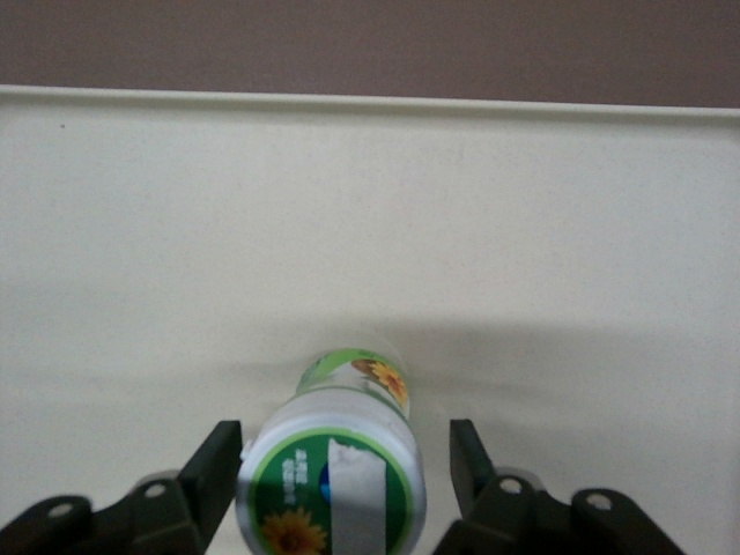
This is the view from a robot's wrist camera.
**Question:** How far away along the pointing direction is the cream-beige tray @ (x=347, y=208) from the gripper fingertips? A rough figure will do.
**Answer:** Approximately 6 centimetres.

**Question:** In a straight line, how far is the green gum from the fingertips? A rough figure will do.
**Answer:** Roughly 3 centimetres.

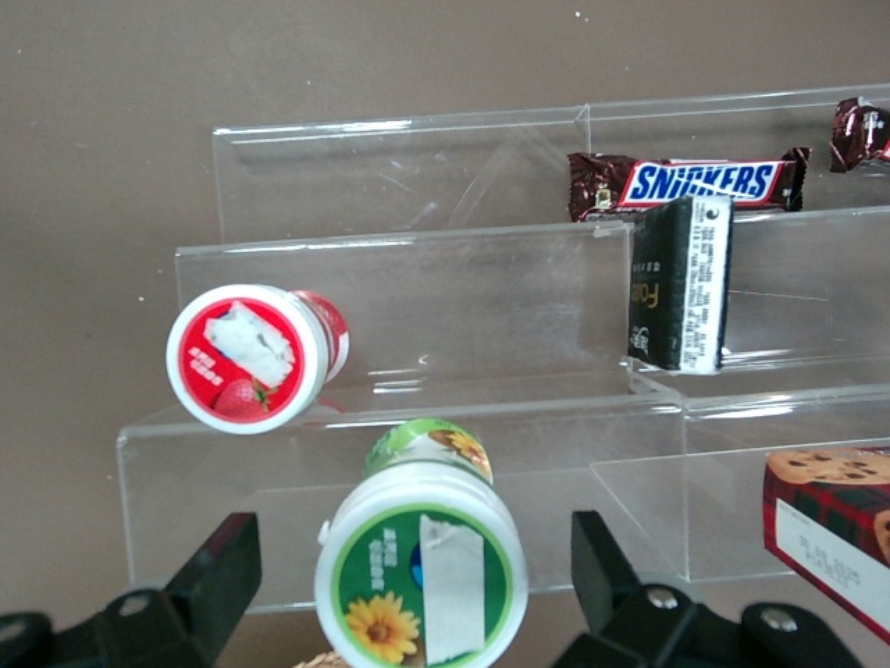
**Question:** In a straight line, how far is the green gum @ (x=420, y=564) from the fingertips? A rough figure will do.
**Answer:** Roughly 2 centimetres.

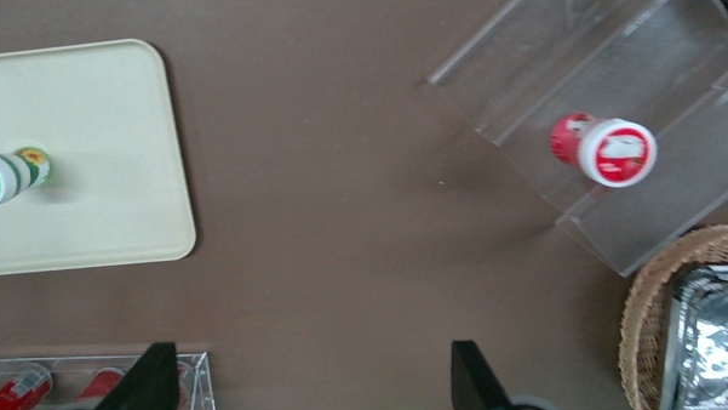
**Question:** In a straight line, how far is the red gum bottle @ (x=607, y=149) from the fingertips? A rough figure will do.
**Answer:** Roughly 32 centimetres.

